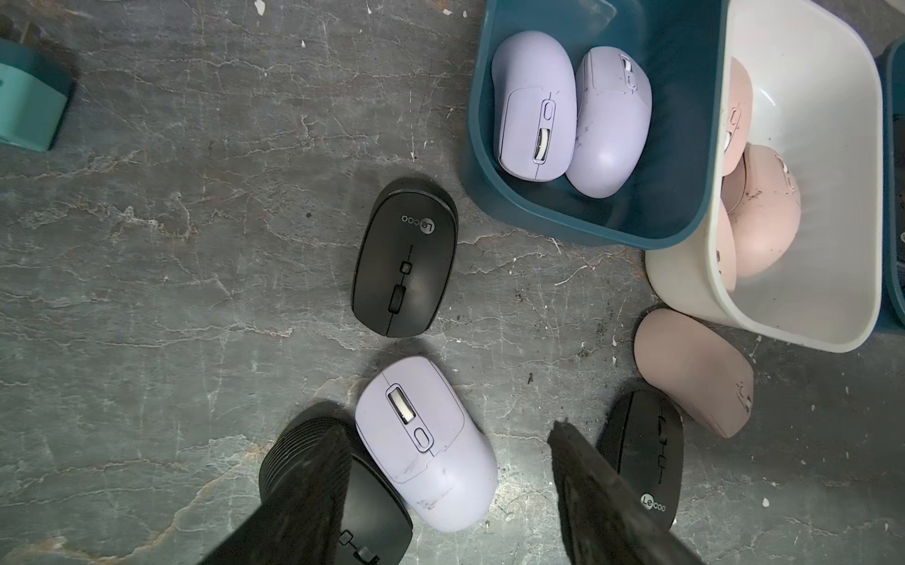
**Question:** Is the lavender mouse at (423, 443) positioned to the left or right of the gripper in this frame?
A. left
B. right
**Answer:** A

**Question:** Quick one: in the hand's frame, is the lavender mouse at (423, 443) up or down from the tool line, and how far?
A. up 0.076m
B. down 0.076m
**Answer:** B

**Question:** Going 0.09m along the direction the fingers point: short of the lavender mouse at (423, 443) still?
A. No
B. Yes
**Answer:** A

